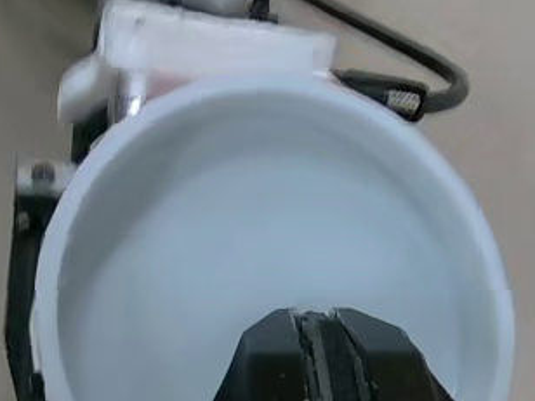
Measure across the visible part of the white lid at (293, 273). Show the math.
True size ≈ 6.7 cm
Edges: (37, 341), (486, 222)
Apparent size = √((486 − 37)² + (341 − 222)²) = 465 px
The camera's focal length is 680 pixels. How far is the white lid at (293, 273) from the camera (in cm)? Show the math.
Distance = focal length × true size / apparent size = 680 × 6.7 / 465 = 9.8 cm
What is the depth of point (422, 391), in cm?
6.9
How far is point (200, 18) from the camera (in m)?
0.148
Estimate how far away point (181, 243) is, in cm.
10.4
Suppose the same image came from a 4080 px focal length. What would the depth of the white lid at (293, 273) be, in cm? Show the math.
Distance = focal length × true size / apparent size = 4080 × 6.7 / 465 = 58.8 cm
